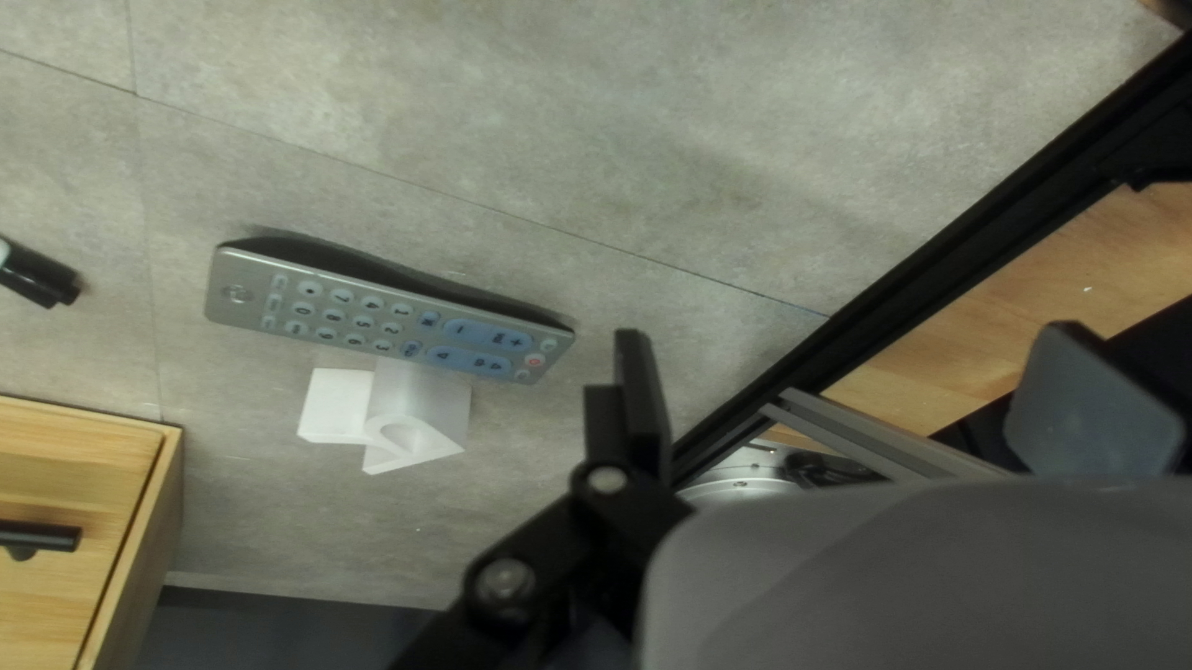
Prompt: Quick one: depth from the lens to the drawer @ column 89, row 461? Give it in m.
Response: That's 0.370 metres.

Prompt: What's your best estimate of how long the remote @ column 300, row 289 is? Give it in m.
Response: 0.149 metres.

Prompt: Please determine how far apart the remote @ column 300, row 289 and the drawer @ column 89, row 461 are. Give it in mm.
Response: They're about 211 millimetres apart.

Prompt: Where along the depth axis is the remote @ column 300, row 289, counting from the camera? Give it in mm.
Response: Maybe 265 millimetres.

